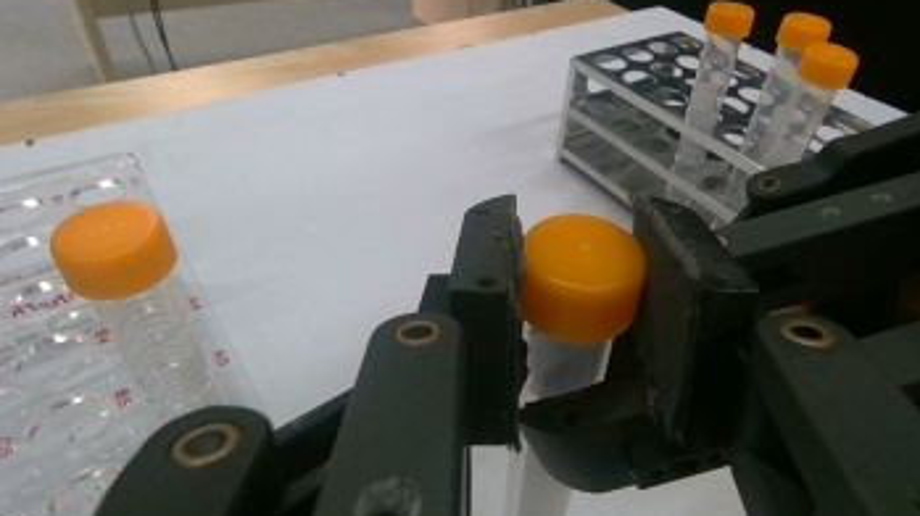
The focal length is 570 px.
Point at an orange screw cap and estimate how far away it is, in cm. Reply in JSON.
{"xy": [829, 59], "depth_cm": 22.7}
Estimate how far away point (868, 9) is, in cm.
100.3
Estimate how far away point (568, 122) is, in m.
0.36
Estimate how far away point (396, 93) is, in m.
0.43
